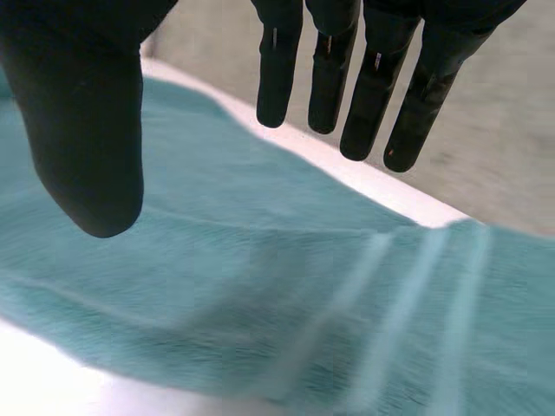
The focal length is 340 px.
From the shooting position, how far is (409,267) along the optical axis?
40.9 centimetres

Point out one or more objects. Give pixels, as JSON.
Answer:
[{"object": "striped band", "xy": [416, 295]}]

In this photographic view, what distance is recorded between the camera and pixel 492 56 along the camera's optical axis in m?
0.541

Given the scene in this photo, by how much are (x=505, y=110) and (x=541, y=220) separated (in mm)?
192

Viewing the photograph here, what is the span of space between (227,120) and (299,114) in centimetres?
17.9

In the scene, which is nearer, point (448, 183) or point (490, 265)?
point (490, 265)

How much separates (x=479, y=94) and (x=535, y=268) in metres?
0.286

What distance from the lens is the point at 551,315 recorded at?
401 mm

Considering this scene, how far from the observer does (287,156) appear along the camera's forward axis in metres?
0.575

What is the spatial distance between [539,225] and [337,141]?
1.249 ft

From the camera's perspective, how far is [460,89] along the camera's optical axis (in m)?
0.574

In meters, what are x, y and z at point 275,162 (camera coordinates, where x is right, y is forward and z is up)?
(0.001, 0.542, 0.068)

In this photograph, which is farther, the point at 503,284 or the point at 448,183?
the point at 448,183

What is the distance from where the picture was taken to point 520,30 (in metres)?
0.516

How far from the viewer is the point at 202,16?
0.812 meters

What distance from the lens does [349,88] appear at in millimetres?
675

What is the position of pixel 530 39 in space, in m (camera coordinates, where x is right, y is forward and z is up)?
(0.387, 0.512, 0.251)

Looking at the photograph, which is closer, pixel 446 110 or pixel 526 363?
pixel 526 363
